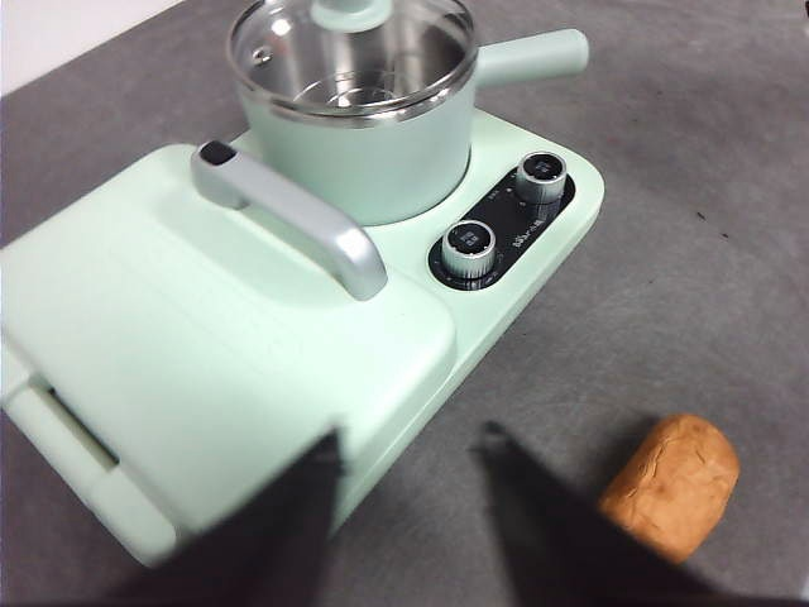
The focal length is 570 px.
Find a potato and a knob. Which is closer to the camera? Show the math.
Potato: at (670, 496), depth: about 29.7 cm
Knob: at (468, 245), depth: about 35.8 cm
Depths: 29.7 < 35.8
Answer: potato
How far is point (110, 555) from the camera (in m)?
0.32
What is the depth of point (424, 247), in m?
0.37
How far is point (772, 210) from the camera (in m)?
0.46
